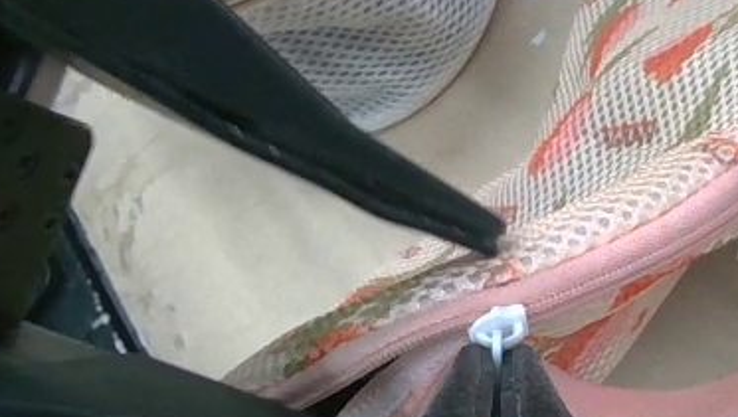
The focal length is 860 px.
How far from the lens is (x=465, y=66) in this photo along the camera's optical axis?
1.171 ft

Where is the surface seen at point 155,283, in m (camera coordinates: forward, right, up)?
(0.438, -0.102, -0.038)

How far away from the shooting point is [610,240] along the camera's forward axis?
0.142 meters

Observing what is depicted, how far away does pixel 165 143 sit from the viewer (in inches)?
18.38

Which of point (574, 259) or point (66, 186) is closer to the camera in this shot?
point (574, 259)

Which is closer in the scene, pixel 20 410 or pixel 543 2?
pixel 20 410

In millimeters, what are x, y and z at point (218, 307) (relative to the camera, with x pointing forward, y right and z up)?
(406, -67, -46)

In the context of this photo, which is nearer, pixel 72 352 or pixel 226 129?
pixel 226 129

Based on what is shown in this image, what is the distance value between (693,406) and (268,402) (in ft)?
0.490

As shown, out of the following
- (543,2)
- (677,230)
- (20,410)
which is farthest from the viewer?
(543,2)

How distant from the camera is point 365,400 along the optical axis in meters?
0.152

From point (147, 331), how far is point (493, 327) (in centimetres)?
32.1

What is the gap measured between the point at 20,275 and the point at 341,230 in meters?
0.222

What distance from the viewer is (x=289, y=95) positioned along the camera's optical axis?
126mm

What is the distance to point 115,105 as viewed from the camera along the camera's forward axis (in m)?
0.504

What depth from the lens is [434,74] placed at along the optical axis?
345 mm

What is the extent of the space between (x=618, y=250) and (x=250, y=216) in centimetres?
28.6

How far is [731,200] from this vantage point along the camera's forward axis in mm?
139

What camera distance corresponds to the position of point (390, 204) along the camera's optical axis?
138 mm

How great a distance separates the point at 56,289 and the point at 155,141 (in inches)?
3.72

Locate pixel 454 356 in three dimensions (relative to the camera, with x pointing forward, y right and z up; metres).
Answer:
(0.145, 0.015, -0.025)

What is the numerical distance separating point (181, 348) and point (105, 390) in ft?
0.942

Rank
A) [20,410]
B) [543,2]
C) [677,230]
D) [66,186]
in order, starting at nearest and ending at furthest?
[20,410]
[677,230]
[66,186]
[543,2]
